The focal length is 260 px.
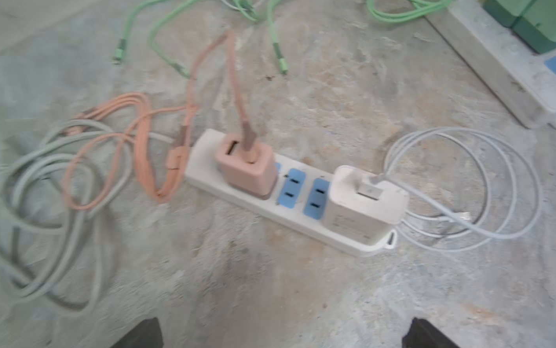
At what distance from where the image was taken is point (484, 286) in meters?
0.206

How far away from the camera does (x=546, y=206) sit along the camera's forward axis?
0.224 metres

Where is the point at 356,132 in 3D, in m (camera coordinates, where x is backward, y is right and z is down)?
(-0.268, 0.081, -0.039)

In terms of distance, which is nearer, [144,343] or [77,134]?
[144,343]

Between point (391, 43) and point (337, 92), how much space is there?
0.310ft

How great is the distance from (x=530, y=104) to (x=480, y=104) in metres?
0.039

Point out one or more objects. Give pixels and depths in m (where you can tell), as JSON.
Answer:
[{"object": "pink cable", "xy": [141, 143]}, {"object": "grey cord coil", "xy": [40, 229]}, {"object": "small white power strip", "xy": [205, 175], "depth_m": 0.244}, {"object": "dusty pink plug", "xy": [246, 171], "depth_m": 0.187}, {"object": "white coil", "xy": [462, 192], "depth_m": 0.236}, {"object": "white plug", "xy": [364, 203], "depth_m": 0.160}]

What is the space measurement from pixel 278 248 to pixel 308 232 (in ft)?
0.097

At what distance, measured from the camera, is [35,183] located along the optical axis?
0.919 ft

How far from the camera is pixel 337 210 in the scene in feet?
0.564

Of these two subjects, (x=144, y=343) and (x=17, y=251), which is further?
(x=17, y=251)

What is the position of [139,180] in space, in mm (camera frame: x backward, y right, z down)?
(-266, -137, 6)

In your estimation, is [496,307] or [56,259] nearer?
[496,307]

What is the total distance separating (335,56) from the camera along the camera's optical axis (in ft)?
1.013

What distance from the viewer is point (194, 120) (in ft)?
0.959

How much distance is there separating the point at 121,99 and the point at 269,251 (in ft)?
0.785

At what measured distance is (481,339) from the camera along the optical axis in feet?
0.632

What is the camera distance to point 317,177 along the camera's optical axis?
230mm
